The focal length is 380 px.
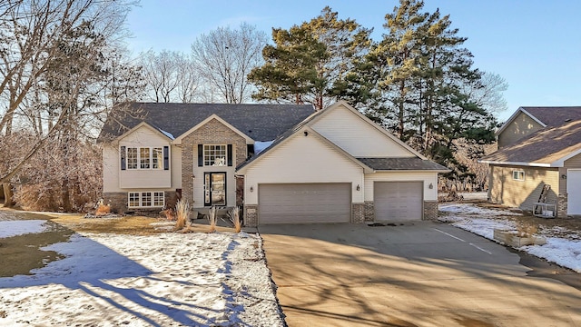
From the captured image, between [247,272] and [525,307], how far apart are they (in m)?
6.08

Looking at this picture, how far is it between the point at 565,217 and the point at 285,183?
13.1 meters

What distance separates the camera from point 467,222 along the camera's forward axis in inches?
653

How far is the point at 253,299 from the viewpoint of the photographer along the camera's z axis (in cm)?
762

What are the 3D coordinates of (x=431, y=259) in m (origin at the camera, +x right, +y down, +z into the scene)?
(4.12, 2.79, 10.98)

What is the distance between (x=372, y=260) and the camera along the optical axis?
1092 centimetres

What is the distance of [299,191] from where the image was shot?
54.6 ft

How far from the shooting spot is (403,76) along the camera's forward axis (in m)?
28.0

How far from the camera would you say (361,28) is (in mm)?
33062

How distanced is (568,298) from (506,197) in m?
15.7

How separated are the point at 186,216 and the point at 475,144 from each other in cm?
2711

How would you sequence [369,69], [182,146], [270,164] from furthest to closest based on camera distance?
[369,69], [182,146], [270,164]

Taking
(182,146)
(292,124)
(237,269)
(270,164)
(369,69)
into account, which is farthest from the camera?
(369,69)

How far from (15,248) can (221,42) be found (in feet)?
88.7

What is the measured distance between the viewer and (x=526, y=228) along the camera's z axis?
14.2 meters

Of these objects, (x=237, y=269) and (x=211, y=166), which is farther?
(x=211, y=166)

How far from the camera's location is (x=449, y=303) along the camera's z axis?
299 inches

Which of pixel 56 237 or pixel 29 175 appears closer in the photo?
pixel 56 237

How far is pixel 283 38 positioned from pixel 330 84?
17.3 ft

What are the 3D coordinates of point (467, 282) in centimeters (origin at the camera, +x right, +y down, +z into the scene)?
(420, 283, 891)

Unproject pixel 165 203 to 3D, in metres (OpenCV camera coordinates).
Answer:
(-6.73, 2.13, 20.30)

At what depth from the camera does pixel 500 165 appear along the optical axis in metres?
22.8
